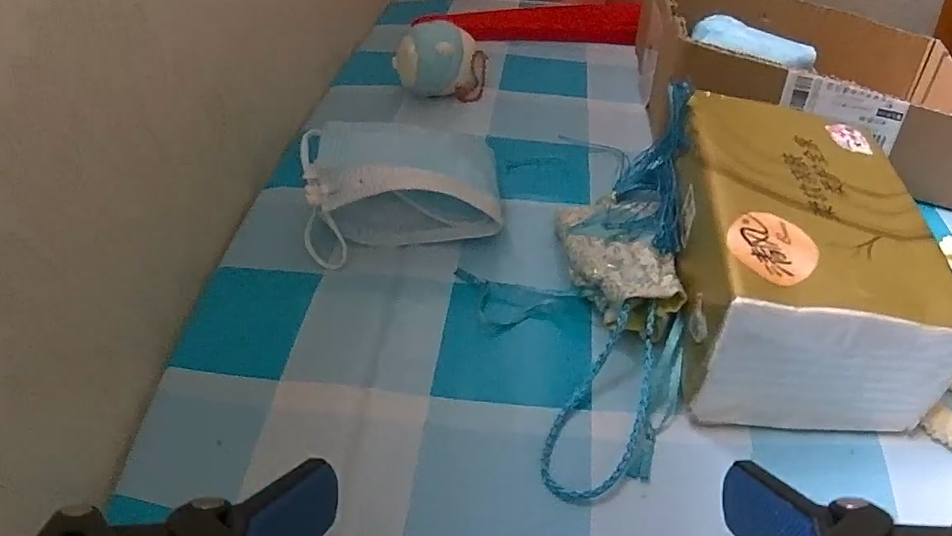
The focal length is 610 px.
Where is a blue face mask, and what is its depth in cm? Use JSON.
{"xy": [381, 184], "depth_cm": 23.1}
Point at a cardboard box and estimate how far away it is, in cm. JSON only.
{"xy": [829, 313], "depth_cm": 16.0}
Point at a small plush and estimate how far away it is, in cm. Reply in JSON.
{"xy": [439, 59], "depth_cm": 31.6}
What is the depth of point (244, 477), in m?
0.18
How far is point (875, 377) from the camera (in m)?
0.18
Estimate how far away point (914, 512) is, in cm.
17.8
